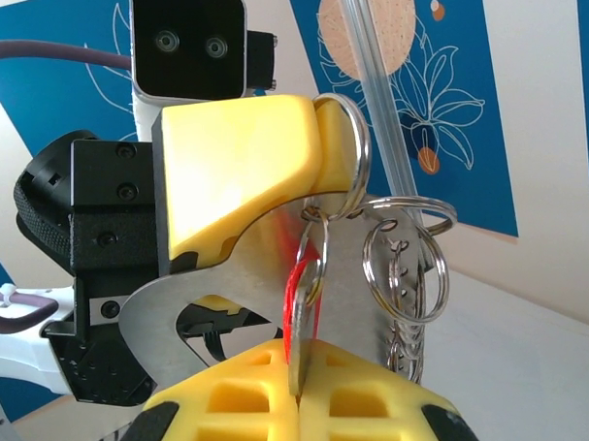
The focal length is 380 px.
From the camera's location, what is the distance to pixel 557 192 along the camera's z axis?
562 mm

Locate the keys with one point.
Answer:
(300, 306)

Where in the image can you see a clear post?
[377,109]

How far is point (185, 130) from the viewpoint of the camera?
0.080 meters

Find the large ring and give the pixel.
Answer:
(355, 157)

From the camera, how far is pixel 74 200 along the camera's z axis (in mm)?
121

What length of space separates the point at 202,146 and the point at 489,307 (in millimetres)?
763

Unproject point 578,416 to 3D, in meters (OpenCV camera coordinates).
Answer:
(0.362, 0.250, 0.480)

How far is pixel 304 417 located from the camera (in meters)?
0.060

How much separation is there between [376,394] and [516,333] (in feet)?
2.251

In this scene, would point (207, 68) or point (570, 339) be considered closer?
point (207, 68)

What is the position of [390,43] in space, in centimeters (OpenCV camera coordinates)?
(18.6, -34.4, 73.9)

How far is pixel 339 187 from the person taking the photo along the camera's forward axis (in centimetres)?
7.4

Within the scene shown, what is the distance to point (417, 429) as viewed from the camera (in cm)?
5.7

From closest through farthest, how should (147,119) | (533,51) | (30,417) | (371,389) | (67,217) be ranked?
(371,389)
(147,119)
(67,217)
(533,51)
(30,417)

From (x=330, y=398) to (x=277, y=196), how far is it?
1.48 inches

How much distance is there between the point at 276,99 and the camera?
73 millimetres

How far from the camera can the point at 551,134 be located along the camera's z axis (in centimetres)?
53.3

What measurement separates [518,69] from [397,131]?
0.307 m

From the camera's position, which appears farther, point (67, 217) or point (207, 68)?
point (67, 217)
